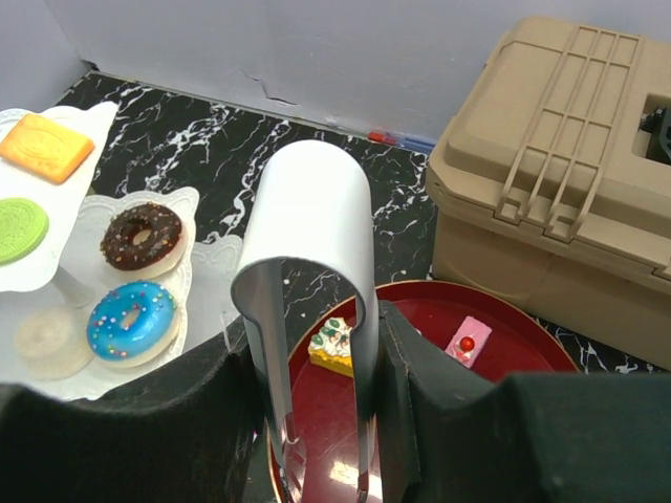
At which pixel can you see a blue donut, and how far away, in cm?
(134, 322), 33.2 cm

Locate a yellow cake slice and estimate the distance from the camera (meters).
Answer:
(332, 347), 0.438 meters

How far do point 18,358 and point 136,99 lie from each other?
0.524m

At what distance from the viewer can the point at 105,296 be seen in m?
0.351

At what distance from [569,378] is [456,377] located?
0.158ft

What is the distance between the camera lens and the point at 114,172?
2.134 feet

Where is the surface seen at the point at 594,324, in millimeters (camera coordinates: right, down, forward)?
(253, 71, 434)

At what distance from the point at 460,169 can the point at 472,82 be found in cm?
25.4

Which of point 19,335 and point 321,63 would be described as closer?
point 19,335

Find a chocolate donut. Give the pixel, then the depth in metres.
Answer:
[142, 237], 0.376 metres

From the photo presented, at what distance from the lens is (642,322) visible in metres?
0.395

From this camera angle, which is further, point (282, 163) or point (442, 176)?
point (442, 176)

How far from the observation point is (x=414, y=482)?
66 millimetres

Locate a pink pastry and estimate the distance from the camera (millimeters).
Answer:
(468, 340), 426 millimeters

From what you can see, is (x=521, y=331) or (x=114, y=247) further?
(x=521, y=331)

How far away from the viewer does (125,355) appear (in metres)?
0.324

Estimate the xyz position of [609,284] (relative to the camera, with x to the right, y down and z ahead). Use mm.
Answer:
(231, 28, 375)

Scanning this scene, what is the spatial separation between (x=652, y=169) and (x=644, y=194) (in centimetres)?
2.3

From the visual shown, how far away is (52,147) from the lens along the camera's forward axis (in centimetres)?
29.0

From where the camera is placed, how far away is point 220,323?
50.2cm

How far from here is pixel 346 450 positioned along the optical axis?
0.420 metres
